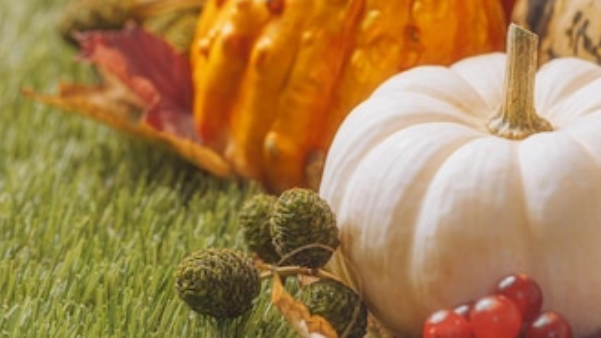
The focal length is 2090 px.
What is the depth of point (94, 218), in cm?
55.7
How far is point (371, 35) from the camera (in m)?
0.557
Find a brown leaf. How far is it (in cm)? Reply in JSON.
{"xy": [139, 94], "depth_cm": 59.5}
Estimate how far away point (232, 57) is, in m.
0.572
